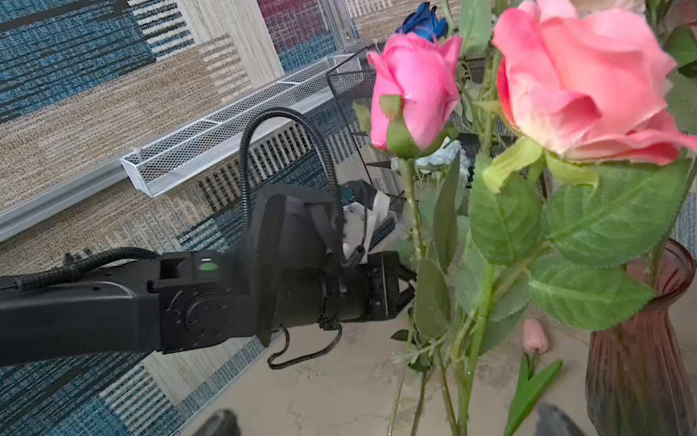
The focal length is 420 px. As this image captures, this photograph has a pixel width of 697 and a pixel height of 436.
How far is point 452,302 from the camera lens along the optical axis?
0.227 meters

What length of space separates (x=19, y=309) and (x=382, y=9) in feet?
2.321

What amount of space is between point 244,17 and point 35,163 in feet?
1.298

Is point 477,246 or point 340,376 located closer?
point 477,246

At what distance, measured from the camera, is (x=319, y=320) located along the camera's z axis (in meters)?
0.433

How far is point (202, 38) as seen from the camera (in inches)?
29.10

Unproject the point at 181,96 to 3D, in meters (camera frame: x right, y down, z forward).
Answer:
(-0.279, -0.194, 0.733)

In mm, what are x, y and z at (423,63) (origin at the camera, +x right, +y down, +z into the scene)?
(37, -71, 199)

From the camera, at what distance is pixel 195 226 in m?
0.784

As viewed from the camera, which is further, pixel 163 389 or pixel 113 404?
pixel 163 389

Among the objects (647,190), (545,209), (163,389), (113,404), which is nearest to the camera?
(647,190)

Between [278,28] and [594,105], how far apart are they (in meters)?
0.782

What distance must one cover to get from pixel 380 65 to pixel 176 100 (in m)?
0.609

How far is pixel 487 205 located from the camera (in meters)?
0.180

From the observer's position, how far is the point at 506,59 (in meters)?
0.164

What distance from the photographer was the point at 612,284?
0.174m

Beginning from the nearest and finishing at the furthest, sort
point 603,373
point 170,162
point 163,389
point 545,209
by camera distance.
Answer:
1. point 545,209
2. point 603,373
3. point 170,162
4. point 163,389

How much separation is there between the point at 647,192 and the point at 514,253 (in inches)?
2.30

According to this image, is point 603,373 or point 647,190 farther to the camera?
point 603,373

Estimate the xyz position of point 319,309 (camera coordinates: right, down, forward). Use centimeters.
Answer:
(-2.7, 8.3, 42.2)

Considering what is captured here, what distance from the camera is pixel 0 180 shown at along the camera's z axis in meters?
0.613

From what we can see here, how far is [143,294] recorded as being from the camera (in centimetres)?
33.7

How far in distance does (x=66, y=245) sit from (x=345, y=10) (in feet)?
2.079
